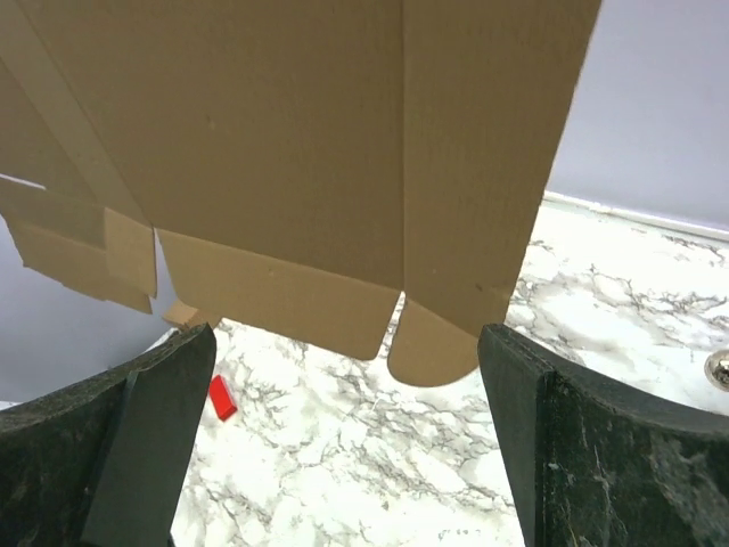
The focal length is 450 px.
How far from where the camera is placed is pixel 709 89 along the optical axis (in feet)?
1.496

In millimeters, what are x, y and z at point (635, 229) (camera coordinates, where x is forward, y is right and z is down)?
(597, 360, -62)

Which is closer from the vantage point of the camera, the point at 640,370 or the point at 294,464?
the point at 640,370

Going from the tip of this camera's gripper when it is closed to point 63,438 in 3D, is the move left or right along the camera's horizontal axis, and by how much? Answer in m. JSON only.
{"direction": "left", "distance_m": 0.043}

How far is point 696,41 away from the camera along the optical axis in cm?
43.6

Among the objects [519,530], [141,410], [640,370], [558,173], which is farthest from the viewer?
[558,173]

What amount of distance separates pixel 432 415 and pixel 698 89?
1.499ft

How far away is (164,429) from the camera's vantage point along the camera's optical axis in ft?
0.361

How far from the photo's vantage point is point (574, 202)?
68.1 centimetres

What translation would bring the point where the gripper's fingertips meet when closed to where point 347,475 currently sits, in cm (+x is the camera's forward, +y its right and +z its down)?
(38.3, -1.6, 22.0)

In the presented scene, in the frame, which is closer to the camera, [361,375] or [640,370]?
[640,370]

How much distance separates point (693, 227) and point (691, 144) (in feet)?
0.361

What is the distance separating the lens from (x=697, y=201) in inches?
21.61

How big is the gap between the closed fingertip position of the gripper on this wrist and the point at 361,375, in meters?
0.493

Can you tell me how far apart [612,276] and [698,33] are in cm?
27.0

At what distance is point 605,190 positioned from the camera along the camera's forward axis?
2.108 feet

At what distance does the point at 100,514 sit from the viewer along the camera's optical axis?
83 millimetres

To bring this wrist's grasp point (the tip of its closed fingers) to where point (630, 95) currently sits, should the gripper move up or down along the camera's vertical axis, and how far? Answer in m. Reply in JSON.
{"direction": "up", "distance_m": 0.230}

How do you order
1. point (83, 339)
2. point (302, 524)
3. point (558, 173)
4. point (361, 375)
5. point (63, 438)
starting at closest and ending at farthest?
point (63, 438)
point (302, 524)
point (361, 375)
point (558, 173)
point (83, 339)

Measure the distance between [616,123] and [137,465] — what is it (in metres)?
0.633

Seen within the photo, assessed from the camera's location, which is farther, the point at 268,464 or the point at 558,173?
the point at 558,173

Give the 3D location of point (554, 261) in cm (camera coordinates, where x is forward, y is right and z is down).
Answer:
(61.8, 25.9, -2.0)

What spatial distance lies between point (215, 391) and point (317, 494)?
10.81 inches

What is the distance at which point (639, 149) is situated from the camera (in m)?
0.559

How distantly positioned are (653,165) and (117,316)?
97.0 centimetres

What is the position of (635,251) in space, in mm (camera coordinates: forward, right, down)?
(573, 345, -31)

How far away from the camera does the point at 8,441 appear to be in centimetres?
6.2
